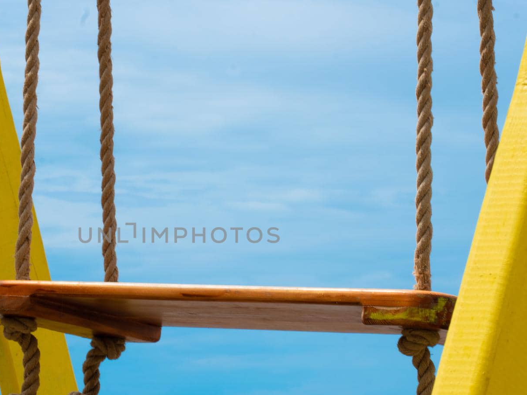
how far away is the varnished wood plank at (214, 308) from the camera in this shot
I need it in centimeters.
~152.1 cm
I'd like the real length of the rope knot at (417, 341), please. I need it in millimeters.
~51 mm
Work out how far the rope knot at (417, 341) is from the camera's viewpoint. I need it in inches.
~57.2 in
